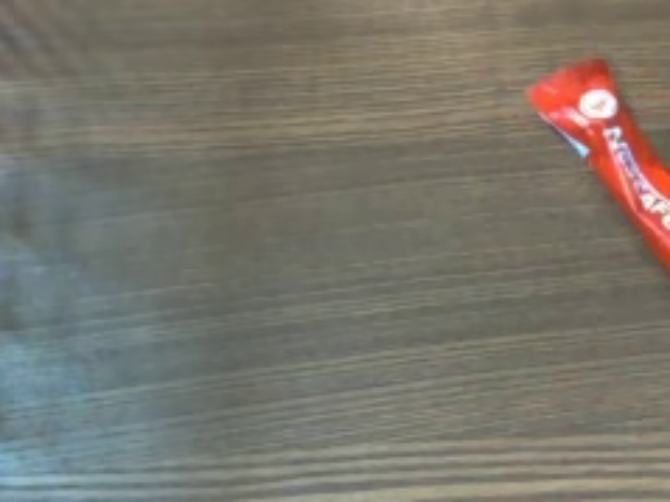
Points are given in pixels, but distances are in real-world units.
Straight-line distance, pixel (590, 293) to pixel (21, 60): 10 inches.
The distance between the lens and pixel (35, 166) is 15 inches.
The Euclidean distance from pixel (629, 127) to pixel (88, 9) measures 9 inches.
